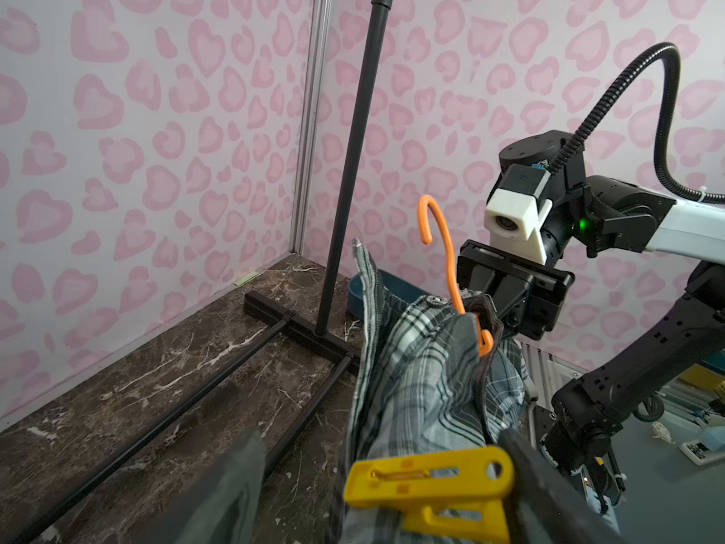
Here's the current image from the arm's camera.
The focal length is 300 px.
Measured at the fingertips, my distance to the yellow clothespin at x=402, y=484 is 12 mm.
